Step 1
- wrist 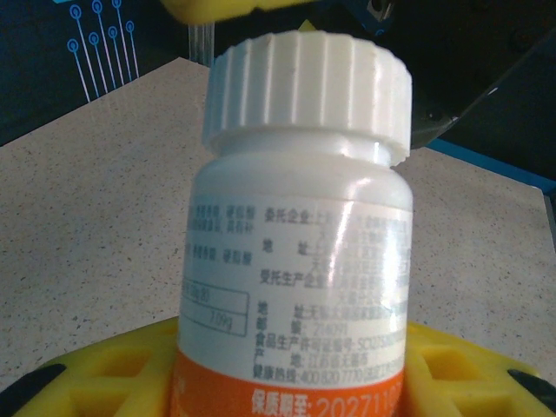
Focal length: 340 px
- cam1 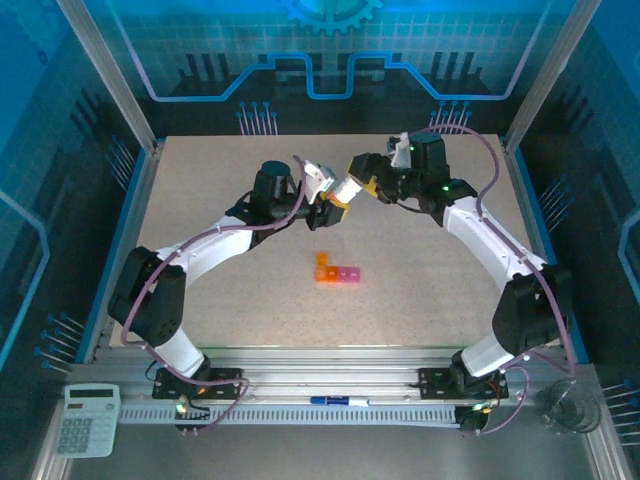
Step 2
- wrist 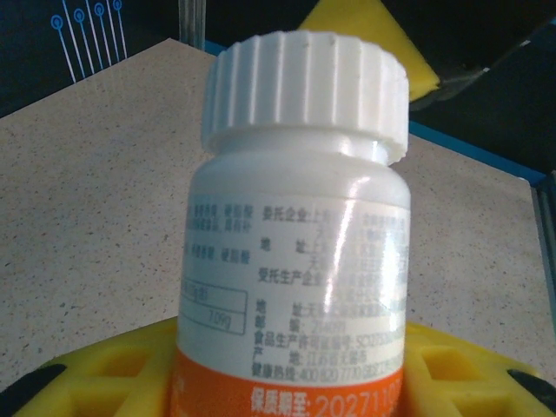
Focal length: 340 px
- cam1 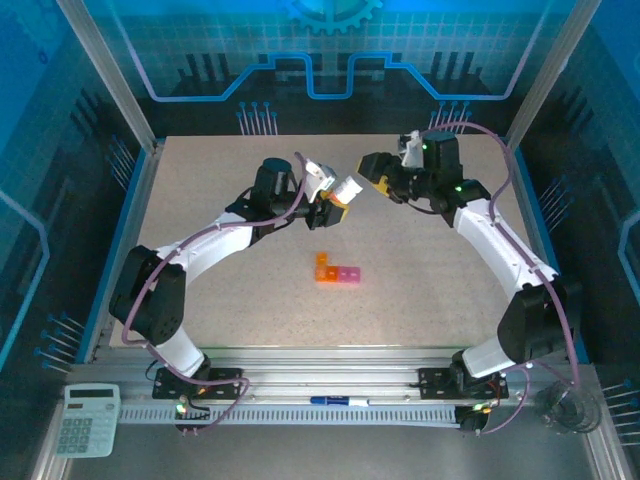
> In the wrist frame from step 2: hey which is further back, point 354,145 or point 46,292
point 46,292
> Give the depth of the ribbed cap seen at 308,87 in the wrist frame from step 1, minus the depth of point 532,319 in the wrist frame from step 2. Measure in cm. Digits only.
-31.6
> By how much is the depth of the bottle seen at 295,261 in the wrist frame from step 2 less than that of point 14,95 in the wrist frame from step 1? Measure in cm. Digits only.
36.8
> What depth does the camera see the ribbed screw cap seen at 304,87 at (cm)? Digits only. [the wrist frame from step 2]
5.9
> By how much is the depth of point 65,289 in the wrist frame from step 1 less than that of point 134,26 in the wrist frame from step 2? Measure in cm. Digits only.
25.7
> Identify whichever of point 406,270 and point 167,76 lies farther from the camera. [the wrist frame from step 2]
point 167,76
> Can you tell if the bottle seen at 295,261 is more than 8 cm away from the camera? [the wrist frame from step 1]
no
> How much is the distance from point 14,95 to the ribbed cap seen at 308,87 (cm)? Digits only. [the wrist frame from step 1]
51.5
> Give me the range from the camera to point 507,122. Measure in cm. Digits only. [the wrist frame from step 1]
55.8
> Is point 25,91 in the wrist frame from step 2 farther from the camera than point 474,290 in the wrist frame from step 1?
yes
